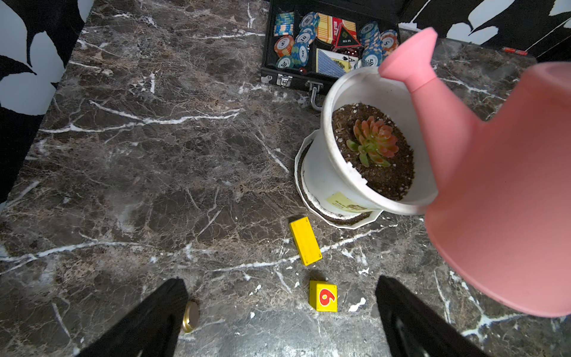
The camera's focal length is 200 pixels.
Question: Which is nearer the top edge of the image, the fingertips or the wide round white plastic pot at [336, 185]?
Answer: The wide round white plastic pot at [336, 185] is closer to the top edge than the fingertips.

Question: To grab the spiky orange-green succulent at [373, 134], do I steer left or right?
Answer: Looks like right.

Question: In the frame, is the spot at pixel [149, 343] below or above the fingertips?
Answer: The spot at pixel [149, 343] appears below the fingertips in the frame.

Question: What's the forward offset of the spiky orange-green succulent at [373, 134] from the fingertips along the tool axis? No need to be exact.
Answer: Around 0.17m forward.

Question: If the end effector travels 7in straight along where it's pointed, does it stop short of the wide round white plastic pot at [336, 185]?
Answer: no

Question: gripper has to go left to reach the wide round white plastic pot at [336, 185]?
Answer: no

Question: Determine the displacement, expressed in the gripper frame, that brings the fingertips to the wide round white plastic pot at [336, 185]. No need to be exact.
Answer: The gripper should go 0.06m right, 0.03m down and 0.14m forward.

